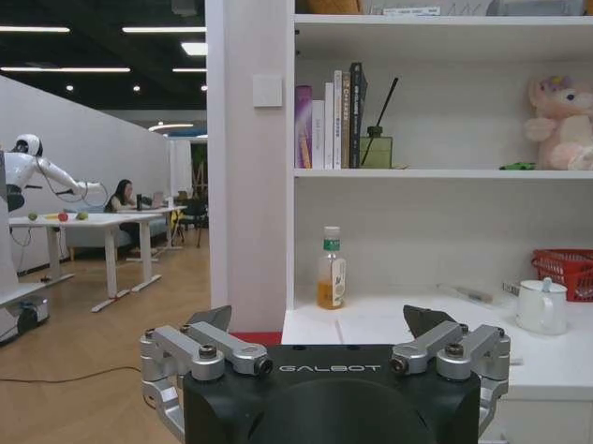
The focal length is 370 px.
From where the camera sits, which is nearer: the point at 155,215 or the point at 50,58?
the point at 155,215

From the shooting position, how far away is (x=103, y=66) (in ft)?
19.359

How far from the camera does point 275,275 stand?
1164 mm

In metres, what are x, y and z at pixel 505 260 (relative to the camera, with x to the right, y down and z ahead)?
(0.648, 0.121, 1.134)

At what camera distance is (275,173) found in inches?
44.58

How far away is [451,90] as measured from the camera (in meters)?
1.084

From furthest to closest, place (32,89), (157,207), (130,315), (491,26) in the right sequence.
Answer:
(157,207), (32,89), (130,315), (491,26)

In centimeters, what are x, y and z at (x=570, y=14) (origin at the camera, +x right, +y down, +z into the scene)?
(65.4, -49.5, 87.9)

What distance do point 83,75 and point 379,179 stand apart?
6471mm

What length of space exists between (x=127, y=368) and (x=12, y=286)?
1.101 m

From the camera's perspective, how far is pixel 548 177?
33.66 inches

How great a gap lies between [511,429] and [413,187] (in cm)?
67.9

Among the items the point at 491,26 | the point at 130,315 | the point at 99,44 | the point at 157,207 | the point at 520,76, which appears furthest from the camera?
the point at 99,44

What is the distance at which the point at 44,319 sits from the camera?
285.5cm

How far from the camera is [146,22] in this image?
5333 mm

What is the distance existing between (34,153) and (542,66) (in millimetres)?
3162

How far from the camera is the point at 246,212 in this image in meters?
1.147

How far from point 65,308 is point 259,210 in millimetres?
2840

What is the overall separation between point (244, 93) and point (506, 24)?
2.275 ft

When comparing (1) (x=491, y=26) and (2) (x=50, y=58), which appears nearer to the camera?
(1) (x=491, y=26)

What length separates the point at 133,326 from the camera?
2773 millimetres

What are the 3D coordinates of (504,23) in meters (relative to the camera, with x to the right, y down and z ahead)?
(0.472, -0.450, 0.836)

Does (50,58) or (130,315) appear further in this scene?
(50,58)
